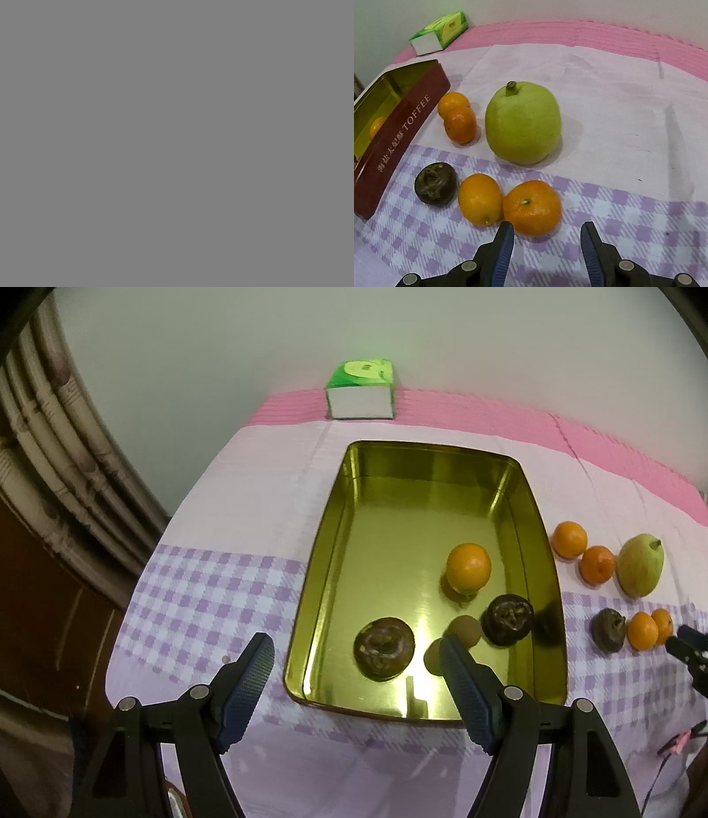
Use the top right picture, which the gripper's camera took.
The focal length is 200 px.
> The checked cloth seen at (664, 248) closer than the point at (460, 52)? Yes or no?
Yes.
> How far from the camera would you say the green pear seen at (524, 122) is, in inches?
5.7 in.
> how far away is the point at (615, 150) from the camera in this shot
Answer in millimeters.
174 mm.
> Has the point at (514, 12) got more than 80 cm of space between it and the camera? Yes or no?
No.
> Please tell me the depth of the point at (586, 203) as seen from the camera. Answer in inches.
5.8 in.
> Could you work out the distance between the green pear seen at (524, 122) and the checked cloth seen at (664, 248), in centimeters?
14.1 cm.
